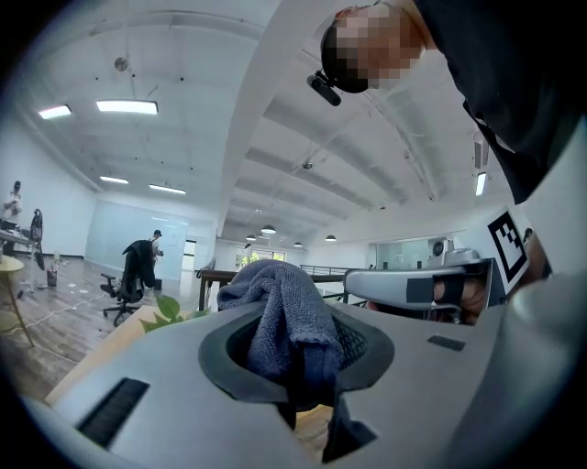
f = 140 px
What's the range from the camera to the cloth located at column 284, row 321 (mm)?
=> Maybe 73 millimetres.
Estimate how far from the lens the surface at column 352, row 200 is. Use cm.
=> Roughly 455.8 centimetres.
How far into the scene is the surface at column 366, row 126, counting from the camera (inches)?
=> 75.8 inches from the camera.
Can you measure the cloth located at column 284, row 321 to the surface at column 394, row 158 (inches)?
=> Around 148.2 inches.
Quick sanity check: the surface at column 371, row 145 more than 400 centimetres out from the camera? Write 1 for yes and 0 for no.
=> 0
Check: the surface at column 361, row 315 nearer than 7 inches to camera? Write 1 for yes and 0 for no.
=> 1
